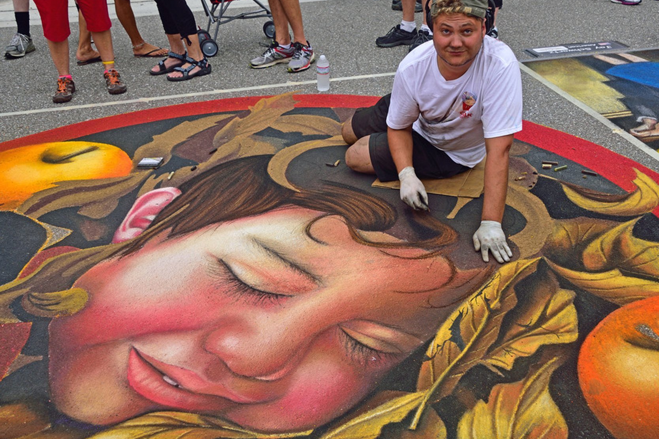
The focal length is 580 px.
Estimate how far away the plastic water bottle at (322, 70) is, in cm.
418.0
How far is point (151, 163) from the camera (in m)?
3.264
